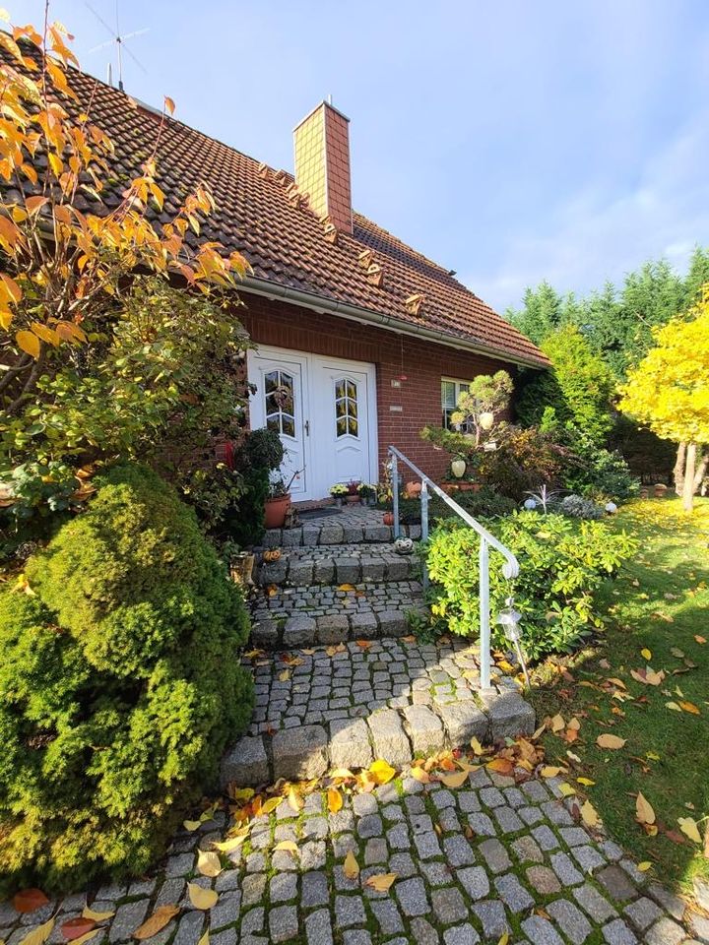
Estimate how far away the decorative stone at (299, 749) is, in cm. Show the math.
Endpoints: (271, 752), (327, 752)
Physical size ≈ 28.2 cm
Size in the image = 327 − 271 = 56 px
Focal length ≈ 420 px
Depth = focal length × physical size ÷ size in the image = 420 × 28.2 ÷ 56 = 211.5 cm
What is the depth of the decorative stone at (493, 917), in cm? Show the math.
Endpoints: (478, 901), (497, 940)
Physical size ≈ 15.4 cm
Size in the image = √((497 − 478)² + (940 − 901)²) = 43 px
Depth = focal length × physical size ÷ size in the image = 420 × 15.4 ÷ 43 = 150.4 cm
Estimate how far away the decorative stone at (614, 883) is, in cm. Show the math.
Endpoints: (604, 867), (630, 899)
Physical size ≈ 15.6 cm
Size in the image = √((630 − 604)² + (899 − 867)²) = 41 px
Depth = focal length × physical size ÷ size in the image = 420 × 15.6 ÷ 41 = 159.8 cm
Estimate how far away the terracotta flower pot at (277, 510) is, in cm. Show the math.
Endpoints: (277, 497), (277, 528)
Physical size ≈ 34.7 cm
Size in the image = 528 − 497 = 31 px
Depth = focal length × physical size ÷ size in the image = 420 × 34.7 ÷ 31 = 470.1 cm
